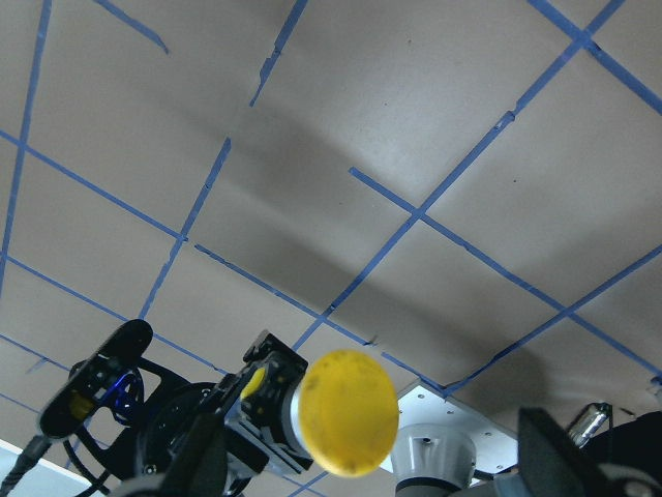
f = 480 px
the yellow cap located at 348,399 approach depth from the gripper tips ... 16 mm
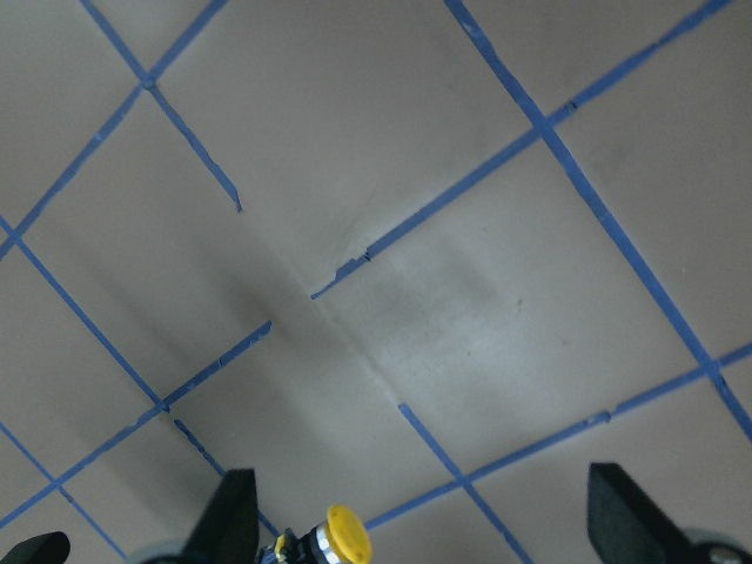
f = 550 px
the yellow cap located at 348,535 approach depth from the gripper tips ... 228 mm
